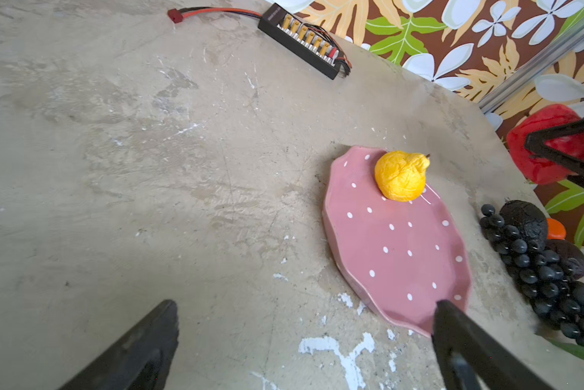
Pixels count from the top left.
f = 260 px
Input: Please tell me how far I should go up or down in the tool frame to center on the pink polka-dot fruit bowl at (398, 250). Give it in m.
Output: The up/down offset of the pink polka-dot fruit bowl at (398, 250) from the tool axis, in the tool frame, is 0.110 m down.
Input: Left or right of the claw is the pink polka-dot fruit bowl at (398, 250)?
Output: It's right for the pink polka-dot fruit bowl at (398, 250).
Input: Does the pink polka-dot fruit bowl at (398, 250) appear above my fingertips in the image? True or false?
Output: True.
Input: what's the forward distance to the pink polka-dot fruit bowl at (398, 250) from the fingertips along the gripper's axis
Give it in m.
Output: About 0.149 m, forward only.
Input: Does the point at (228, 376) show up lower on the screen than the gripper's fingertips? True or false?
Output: True.
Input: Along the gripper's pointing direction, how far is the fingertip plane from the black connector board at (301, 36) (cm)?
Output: 39.1 cm forward.
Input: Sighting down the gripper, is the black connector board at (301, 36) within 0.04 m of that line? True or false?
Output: false
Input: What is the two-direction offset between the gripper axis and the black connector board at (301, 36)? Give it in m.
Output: The in-plane displacement from the gripper axis to the black connector board at (301, 36) amounts to 0.007 m left and 0.079 m up.
